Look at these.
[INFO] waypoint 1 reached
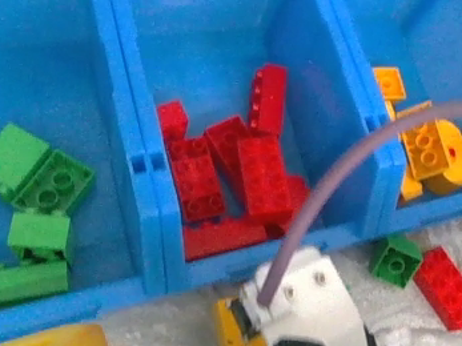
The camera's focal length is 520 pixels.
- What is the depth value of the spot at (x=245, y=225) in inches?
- The spot at (x=245, y=225) is at a depth of 15.0 inches.
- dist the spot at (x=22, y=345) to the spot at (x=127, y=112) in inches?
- The Euclidean distance from the spot at (x=22, y=345) to the spot at (x=127, y=112) measures 9.3 inches.
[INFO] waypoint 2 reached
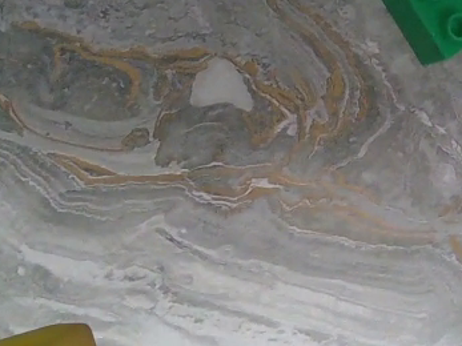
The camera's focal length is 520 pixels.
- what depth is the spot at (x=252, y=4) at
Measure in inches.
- Seen from the camera, the spot at (x=252, y=4) lies at a depth of 7.2 inches.
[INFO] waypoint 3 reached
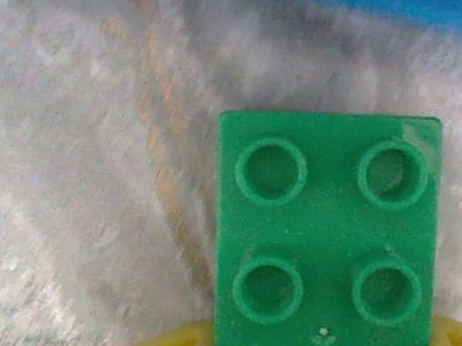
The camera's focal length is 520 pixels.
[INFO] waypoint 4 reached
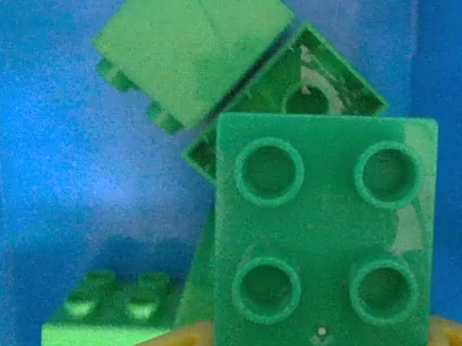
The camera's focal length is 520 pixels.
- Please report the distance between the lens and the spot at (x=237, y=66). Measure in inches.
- Relative to the camera, the spot at (x=237, y=66) sits at a depth of 4.9 inches.
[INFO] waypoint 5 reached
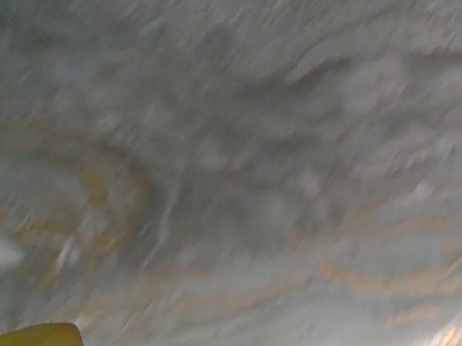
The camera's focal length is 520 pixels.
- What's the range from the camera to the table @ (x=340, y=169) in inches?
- The camera sees the table @ (x=340, y=169) at a depth of 6.4 inches.
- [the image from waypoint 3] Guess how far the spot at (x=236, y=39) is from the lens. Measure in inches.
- The spot at (x=236, y=39) sits 3.6 inches from the camera.
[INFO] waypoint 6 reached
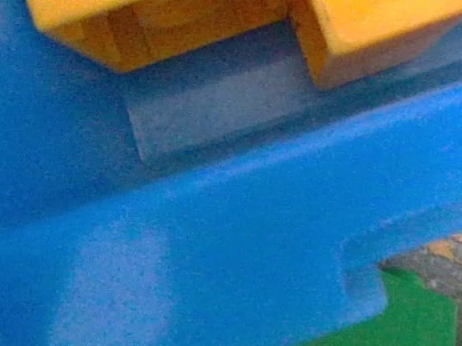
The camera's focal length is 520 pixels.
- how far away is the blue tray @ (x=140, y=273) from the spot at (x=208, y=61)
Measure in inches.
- From the spot at (x=208, y=61) to the blue tray @ (x=140, y=273) it is 2.1 inches.
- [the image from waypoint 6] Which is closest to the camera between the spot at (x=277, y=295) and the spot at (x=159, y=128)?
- Between the spot at (x=277, y=295) and the spot at (x=159, y=128), the lens is nearest to the spot at (x=277, y=295).
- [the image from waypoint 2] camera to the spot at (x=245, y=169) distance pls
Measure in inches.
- The camera sees the spot at (x=245, y=169) at a depth of 7.4 inches.
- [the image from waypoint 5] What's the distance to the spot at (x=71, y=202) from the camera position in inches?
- The spot at (x=71, y=202) lies at roughly 6.7 inches from the camera.
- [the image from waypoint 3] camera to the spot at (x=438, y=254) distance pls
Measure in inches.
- The camera's distance to the spot at (x=438, y=254) comes out to 3.7 inches.
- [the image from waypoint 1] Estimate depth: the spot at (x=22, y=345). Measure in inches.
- The distance from the camera to the spot at (x=22, y=345) is 3.5 inches.
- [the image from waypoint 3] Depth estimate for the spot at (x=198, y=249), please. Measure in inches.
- The spot at (x=198, y=249) has a depth from the camera of 3.8 inches.
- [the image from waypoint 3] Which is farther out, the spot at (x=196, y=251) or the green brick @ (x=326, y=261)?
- Measured from the camera, the farther of the spot at (x=196, y=251) and the green brick @ (x=326, y=261) is the spot at (x=196, y=251).
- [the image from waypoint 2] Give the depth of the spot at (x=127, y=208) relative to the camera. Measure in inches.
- From the lens, the spot at (x=127, y=208) is about 7.3 inches away.
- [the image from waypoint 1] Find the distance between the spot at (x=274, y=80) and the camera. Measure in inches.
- The spot at (x=274, y=80) appears at a camera distance of 17.0 inches.
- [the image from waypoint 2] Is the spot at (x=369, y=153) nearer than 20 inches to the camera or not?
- Yes.
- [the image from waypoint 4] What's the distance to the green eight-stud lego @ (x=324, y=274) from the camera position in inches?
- The green eight-stud lego @ (x=324, y=274) has a depth from the camera of 2.9 inches.
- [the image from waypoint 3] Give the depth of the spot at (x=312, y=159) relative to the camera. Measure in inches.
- The range from the camera to the spot at (x=312, y=159) is 2.9 inches.
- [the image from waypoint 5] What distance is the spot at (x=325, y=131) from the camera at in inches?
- From where the picture was taken, the spot at (x=325, y=131) is about 6.4 inches away.
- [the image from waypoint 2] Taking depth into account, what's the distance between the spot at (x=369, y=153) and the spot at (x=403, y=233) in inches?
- In the real scene, the spot at (x=369, y=153) and the spot at (x=403, y=233) are separated by 1.3 inches, point to point.
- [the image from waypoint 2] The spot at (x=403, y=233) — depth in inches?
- As far as I can tell, the spot at (x=403, y=233) is 7.6 inches from the camera.
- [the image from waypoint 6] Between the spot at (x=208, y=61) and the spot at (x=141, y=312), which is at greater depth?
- Of the spot at (x=208, y=61) and the spot at (x=141, y=312), the camera is farther from the spot at (x=208, y=61).
